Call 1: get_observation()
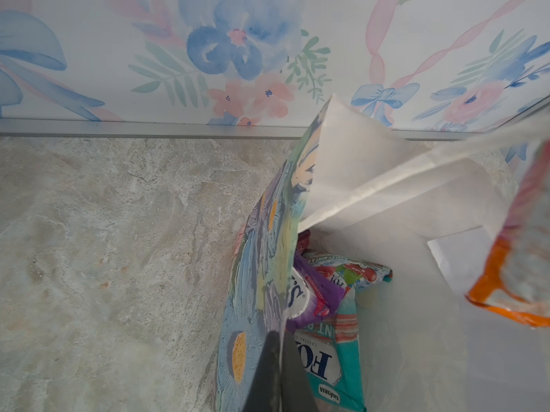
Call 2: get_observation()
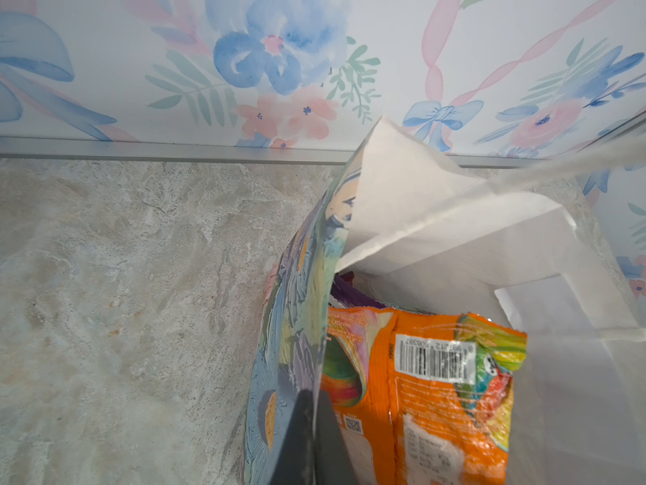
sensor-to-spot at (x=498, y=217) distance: 157 millimetres
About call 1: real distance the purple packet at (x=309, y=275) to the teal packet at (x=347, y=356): 76 millimetres
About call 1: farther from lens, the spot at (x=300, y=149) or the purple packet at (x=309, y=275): The purple packet at (x=309, y=275)
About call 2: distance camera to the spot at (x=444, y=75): 399 millimetres
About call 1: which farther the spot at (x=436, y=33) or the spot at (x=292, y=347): The spot at (x=436, y=33)
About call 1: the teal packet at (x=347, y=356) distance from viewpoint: 203 millimetres
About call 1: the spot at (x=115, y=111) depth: 362 millimetres
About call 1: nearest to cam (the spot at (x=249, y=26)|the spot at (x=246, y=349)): The spot at (x=246, y=349)
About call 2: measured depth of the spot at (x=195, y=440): 268 millimetres
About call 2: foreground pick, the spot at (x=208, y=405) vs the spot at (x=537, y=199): The spot at (x=537, y=199)
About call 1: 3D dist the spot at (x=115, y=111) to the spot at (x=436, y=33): 506 millimetres
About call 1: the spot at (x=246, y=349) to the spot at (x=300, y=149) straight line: 104 millimetres
